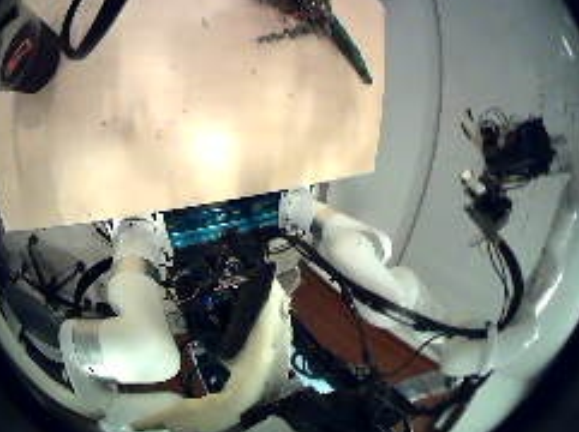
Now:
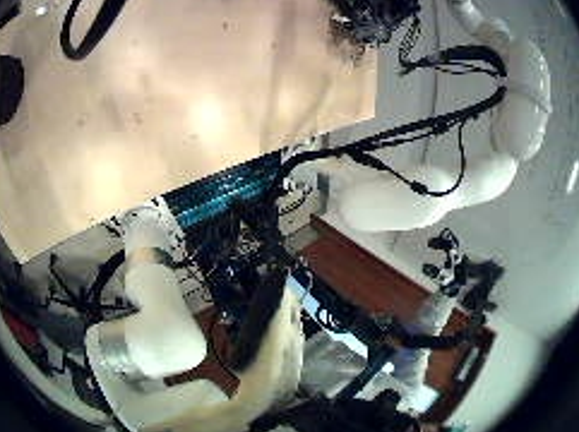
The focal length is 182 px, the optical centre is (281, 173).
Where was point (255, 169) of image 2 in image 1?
[254, 205]
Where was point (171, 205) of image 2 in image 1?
[168, 223]
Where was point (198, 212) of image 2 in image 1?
[192, 235]
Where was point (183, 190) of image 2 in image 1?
[183, 212]
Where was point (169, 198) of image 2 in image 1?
[167, 216]
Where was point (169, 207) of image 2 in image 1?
[165, 225]
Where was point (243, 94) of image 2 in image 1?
[257, 135]
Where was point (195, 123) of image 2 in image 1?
[209, 152]
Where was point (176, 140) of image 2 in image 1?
[188, 164]
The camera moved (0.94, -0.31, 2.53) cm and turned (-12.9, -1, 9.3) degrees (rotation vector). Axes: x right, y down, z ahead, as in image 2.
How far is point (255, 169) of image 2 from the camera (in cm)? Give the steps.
In image 1: (254, 205)
Lens distortion: small
With the camera's turn undone = (254, 205) rotated by (12.9, 1, -9.3) degrees = (260, 167)
Parallax in x = 260 − 255 = 5 px, too small to triangulate
Depth by eye ≈ 49.3 cm
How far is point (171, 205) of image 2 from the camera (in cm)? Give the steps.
In image 1: (168, 223)
Lens distortion: too large to triangulate
Depth by eye ≈ 38.4 cm
